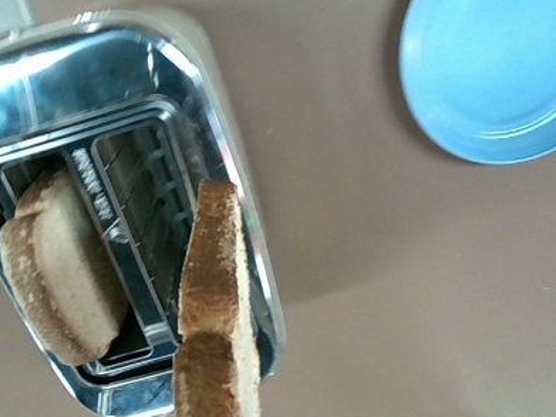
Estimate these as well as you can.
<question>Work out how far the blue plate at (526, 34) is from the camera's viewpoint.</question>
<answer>47.4 cm.</answer>
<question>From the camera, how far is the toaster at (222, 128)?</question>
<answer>That's 30.1 cm.</answer>
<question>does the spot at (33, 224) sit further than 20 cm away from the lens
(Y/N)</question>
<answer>Y</answer>
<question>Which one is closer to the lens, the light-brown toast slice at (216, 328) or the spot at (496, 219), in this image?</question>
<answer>The light-brown toast slice at (216, 328).</answer>
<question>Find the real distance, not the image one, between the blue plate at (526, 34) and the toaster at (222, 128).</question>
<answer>Approximately 30.6 cm.</answer>
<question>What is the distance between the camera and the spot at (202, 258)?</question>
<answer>Estimated at 16.3 cm.</answer>
